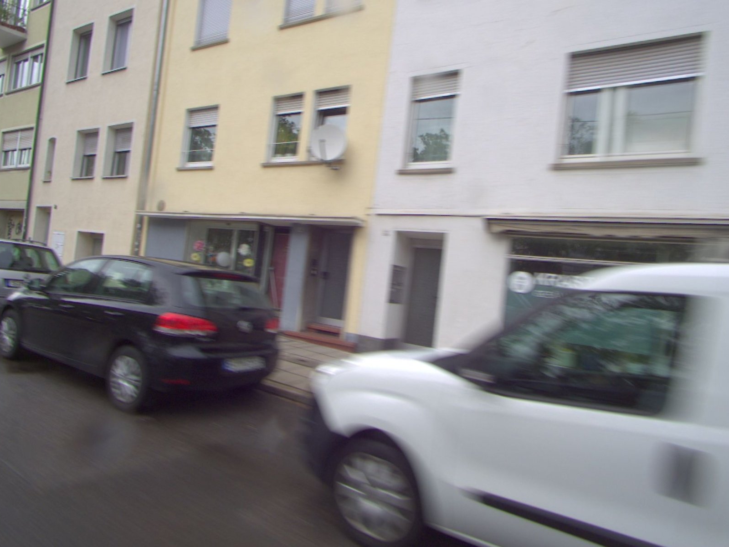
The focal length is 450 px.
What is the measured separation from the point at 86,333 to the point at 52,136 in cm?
1387

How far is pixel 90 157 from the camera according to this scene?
14.7 m

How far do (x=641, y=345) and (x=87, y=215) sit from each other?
15.1 metres

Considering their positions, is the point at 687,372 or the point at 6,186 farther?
the point at 6,186

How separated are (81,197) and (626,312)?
1560 centimetres

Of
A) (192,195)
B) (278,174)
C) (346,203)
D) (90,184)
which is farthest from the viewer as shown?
(90,184)

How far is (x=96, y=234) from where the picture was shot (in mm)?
14010

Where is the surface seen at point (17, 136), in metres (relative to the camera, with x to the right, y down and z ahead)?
(-13.11, -4.98, 17.15)

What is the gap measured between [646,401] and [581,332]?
1.65 meters

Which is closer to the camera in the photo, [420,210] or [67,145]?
[420,210]

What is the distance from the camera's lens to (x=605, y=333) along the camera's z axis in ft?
6.81

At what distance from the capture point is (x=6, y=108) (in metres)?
17.7

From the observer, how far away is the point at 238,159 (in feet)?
35.2

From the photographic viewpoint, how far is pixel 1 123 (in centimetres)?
1775

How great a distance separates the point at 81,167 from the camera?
1446 cm

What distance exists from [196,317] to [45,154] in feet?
48.9

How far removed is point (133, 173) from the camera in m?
12.5

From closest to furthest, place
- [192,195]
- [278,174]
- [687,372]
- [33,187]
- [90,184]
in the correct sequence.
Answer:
[687,372], [278,174], [192,195], [90,184], [33,187]

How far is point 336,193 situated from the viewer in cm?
918

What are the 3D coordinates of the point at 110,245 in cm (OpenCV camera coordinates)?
(-723, -76, 1284)

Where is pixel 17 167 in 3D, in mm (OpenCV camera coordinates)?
(-12704, -3705, 16624)

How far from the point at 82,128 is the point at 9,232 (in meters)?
6.61

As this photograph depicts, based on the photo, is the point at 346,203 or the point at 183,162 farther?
the point at 183,162
